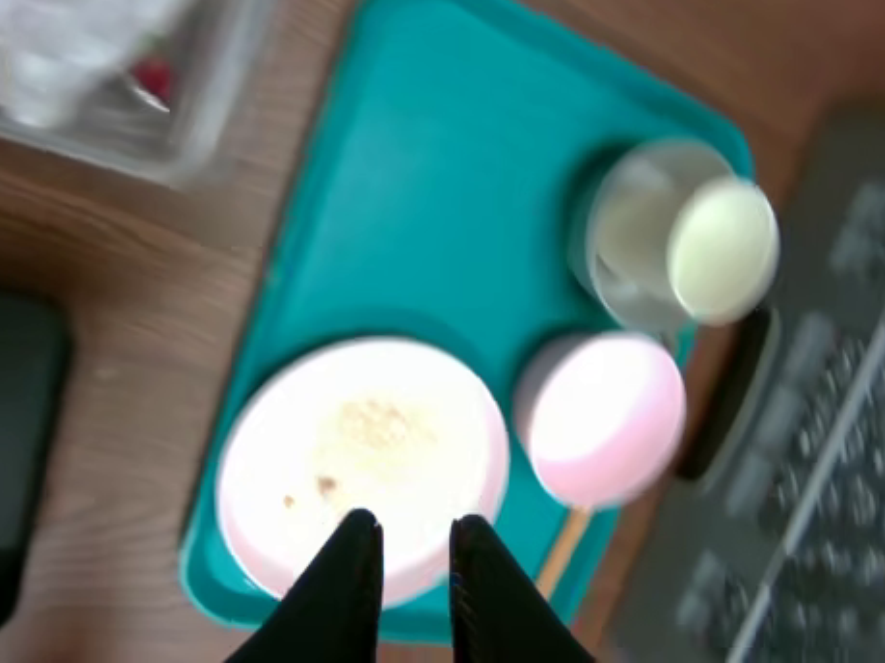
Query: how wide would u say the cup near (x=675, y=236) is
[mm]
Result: 113 mm
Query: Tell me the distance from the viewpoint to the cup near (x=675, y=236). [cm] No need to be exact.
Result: 34 cm
